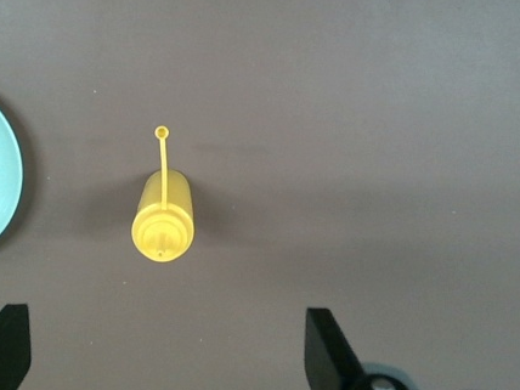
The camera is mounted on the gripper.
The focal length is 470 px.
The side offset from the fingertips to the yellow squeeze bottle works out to 16mm left.
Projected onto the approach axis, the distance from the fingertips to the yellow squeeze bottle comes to 185mm.
